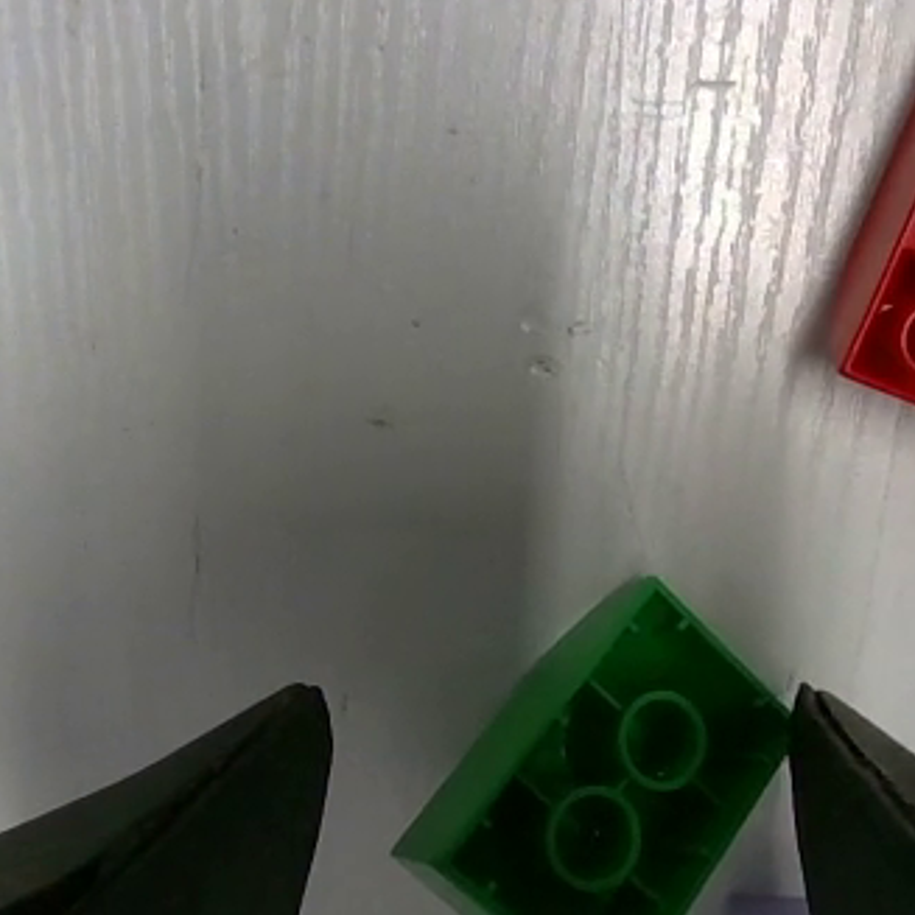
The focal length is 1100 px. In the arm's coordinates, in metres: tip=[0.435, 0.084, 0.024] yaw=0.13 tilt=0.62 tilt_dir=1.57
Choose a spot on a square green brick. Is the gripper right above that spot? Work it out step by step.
Square green brick: at (580, 826)
Spot straight below the gripper: (556, 711)
Error right in the image ~ 0.002 m
Error up in the image ~ -0.007 m
Image right, in the arm's axes = (cos(yaw), sin(yaw)) = (cos(0.13), sin(0.13)) = (0.992, 0.130)
Image up, in the arm's axes = (-sin(yaw), cos(yaw)) = (-0.130, 0.992)
Move = error right * image right + error up * image up = 0.002 * (0.992, 0.130) + (-0.007) * (-0.130, 0.992) = (0.003, -0.007) m
Target = tip + move = (0.435, 0.084) + (0.003, -0.007) = (0.438, 0.077) m
Distance to move = sqrt(0.003**2 + (-0.007)**2) = 0.008 m
Lined up (within 0.02 m)? 0.008 < 0.02, so yes
